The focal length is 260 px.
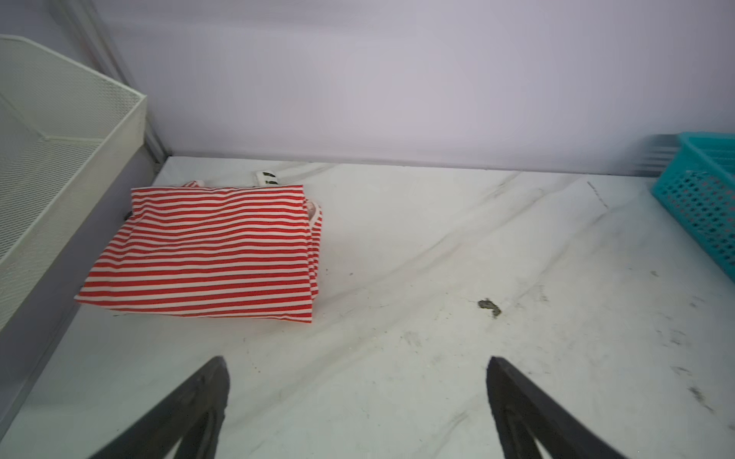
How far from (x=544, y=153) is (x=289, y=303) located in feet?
1.867

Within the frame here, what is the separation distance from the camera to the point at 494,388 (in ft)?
0.299

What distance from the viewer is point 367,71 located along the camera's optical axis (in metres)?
0.406

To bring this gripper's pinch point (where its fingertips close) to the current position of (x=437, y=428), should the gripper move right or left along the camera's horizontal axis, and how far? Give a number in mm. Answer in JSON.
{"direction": "right", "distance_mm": 81}

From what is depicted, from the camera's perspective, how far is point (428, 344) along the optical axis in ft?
1.060

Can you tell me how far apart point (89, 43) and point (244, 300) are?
383 mm

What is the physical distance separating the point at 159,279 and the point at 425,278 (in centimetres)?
32.9

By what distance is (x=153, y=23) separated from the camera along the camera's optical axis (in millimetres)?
351

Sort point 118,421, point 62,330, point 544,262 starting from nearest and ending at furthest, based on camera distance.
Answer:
point 118,421 < point 62,330 < point 544,262

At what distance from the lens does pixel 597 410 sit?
0.967 ft

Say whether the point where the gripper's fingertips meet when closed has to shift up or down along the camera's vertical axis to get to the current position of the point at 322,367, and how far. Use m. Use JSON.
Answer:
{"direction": "down", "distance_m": 0.102}

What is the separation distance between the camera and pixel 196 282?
29.1 cm

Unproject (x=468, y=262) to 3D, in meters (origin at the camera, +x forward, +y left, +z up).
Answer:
(0.399, -0.165, -0.052)

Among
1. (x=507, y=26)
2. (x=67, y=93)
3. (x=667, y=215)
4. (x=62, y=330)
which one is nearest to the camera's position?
(x=67, y=93)

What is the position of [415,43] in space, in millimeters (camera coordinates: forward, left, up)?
(380, -79, 252)

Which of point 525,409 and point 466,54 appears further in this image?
point 466,54

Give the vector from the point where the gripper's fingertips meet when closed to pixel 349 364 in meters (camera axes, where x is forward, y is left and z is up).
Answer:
(0.209, 0.014, -0.100)

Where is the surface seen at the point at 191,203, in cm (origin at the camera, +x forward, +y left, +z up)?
(33.8, 22.3, 2.8)

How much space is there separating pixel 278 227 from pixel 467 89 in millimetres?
371

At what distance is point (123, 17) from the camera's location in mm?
345

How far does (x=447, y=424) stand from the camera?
0.276 metres

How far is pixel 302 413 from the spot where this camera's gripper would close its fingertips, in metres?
0.231

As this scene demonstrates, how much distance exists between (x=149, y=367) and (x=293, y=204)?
23.6 centimetres

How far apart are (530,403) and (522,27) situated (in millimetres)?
469

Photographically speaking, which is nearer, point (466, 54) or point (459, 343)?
point (459, 343)

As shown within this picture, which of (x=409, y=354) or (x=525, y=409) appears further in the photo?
(x=409, y=354)

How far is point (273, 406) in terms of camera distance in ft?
0.899
